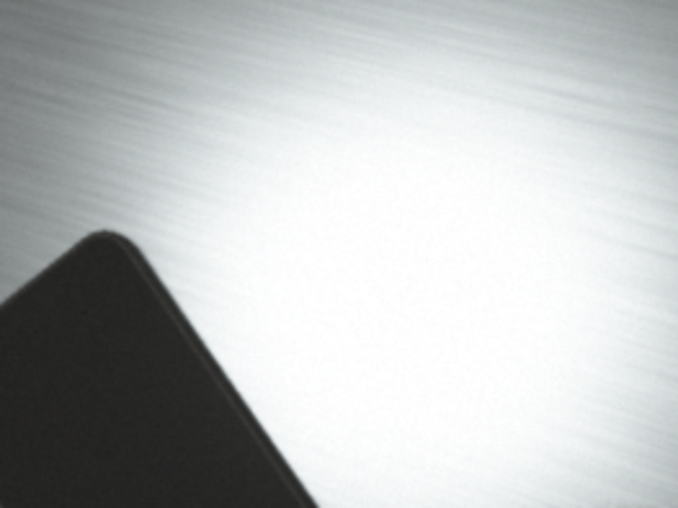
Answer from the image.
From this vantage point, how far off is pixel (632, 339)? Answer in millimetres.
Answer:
251 mm.
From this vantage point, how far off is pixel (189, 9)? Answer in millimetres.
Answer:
280 mm.
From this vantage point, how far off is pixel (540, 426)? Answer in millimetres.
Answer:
251 mm.
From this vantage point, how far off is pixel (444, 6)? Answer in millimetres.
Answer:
269 mm.
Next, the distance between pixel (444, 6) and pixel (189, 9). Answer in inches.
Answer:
2.6 in.
